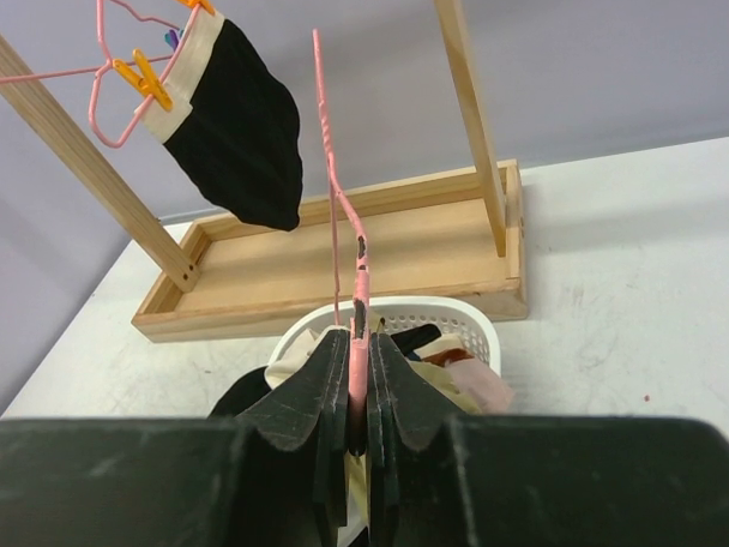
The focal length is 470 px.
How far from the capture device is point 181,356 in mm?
694

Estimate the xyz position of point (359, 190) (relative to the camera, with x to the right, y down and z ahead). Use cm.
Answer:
(-0.8, -13.0, 73.9)

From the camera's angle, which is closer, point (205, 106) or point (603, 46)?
point (205, 106)

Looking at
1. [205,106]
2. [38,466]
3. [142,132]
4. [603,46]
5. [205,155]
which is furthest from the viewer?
[142,132]

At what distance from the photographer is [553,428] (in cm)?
3.3

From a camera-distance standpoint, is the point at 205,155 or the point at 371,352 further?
the point at 205,155

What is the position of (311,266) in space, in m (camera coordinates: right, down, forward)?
(-0.081, -0.010, 0.720)

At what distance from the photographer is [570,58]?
62.4 cm

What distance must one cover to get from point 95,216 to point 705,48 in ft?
3.472

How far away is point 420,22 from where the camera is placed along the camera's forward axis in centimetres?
63.1

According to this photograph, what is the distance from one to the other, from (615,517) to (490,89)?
72.7cm

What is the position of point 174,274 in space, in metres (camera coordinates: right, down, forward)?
(-0.310, 0.001, 0.764)

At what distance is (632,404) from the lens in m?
0.425

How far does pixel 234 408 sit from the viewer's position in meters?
0.456

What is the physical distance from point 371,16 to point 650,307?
50.3 centimetres

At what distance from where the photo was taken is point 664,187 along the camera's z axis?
58.3 centimetres

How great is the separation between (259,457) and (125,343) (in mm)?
827

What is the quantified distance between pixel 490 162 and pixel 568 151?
291mm

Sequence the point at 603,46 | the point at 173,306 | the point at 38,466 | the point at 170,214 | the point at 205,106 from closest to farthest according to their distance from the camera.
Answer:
the point at 38,466 → the point at 205,106 → the point at 603,46 → the point at 173,306 → the point at 170,214

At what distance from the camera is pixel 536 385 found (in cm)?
47.0

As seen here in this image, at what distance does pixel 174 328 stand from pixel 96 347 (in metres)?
0.203

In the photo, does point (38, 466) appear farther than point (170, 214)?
No

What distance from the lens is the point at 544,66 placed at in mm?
639
